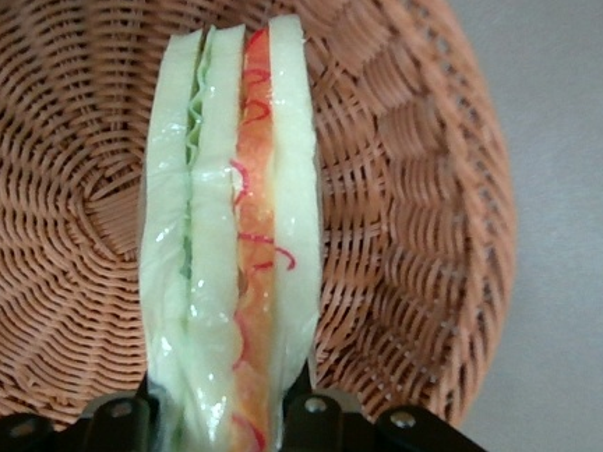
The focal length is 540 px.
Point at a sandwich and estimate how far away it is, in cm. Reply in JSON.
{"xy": [229, 237], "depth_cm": 13.6}
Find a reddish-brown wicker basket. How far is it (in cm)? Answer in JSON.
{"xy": [23, 96], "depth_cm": 22.7}
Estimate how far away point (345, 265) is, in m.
0.229
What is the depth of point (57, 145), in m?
0.229
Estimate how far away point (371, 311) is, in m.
0.238
